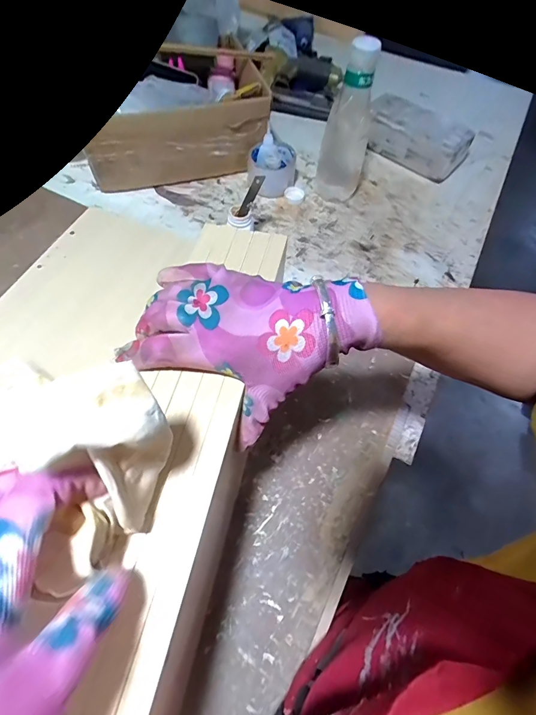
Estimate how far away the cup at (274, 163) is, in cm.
67.0
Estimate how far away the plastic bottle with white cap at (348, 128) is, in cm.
58.4
